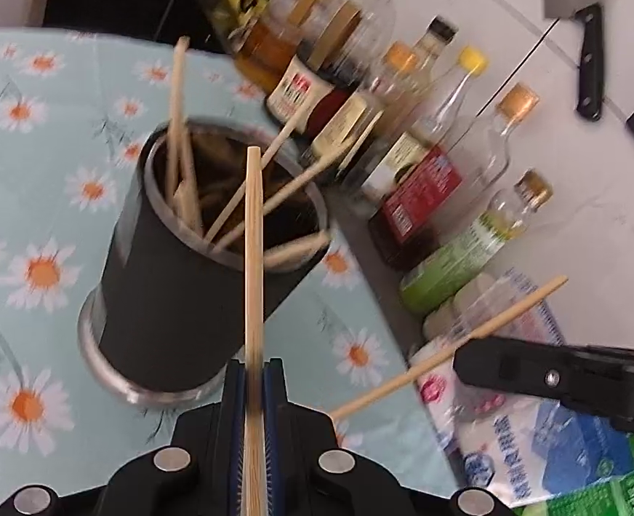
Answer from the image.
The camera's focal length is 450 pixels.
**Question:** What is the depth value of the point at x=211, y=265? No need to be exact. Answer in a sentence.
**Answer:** The distance from the camera to the point at x=211, y=265 is 19 cm.

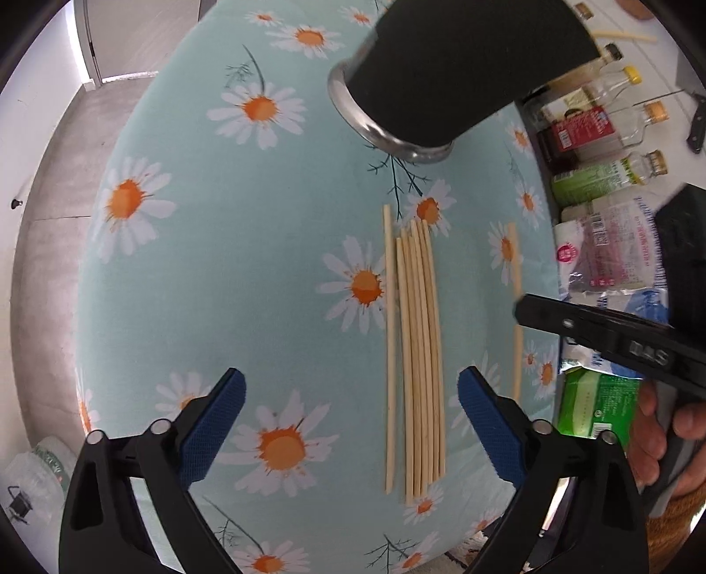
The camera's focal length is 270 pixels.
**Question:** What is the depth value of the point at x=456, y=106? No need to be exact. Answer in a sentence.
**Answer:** The distance from the camera to the point at x=456, y=106 is 13 cm.

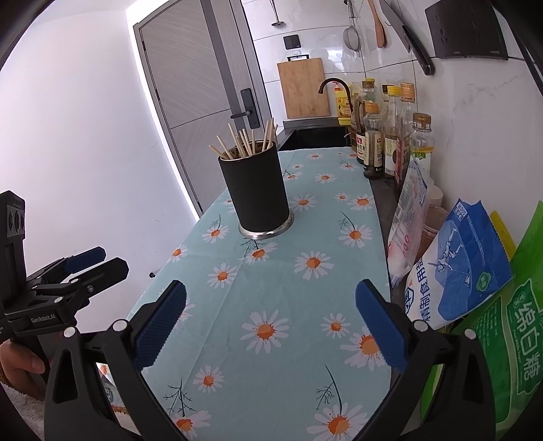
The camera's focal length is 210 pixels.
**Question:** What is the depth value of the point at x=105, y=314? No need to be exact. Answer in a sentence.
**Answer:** The distance from the camera to the point at x=105, y=314 is 101 cm.

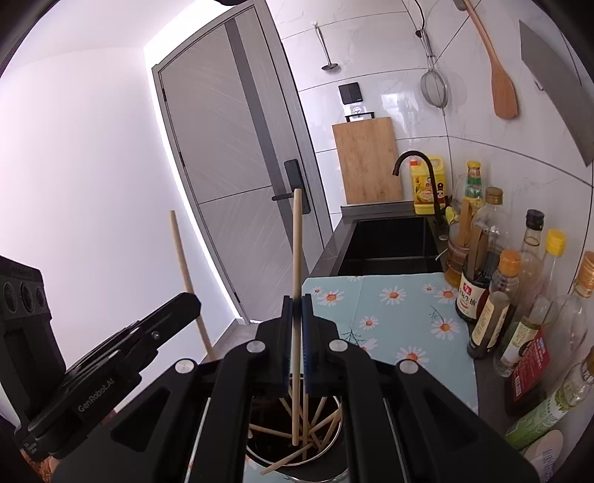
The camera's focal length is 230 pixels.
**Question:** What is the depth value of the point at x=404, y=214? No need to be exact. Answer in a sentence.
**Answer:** The distance from the camera to the point at x=404, y=214 is 88 cm.

